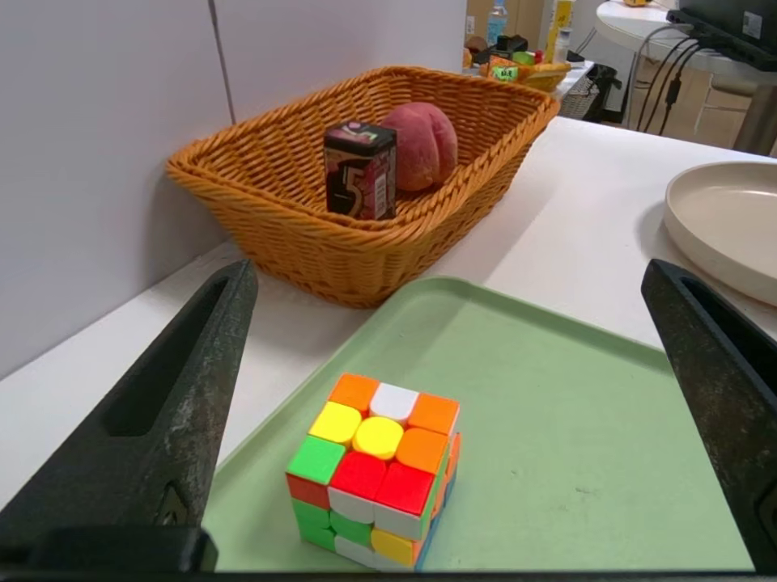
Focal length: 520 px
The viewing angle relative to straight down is 51 degrees.
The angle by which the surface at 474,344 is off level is 1 degree.
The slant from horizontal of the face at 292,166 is 77 degrees.
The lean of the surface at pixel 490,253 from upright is 90 degrees.
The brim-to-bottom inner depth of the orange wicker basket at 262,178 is 8.1 centimeters.
